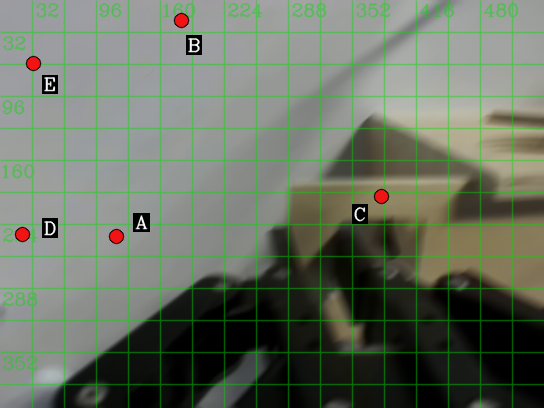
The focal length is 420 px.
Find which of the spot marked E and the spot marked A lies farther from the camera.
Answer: spot marked A
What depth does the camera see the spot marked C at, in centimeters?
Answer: 16.0
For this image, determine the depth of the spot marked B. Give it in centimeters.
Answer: 24.6
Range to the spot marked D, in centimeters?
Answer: 28.5
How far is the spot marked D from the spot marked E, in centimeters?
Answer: 12.0
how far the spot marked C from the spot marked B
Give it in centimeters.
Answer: 16.7
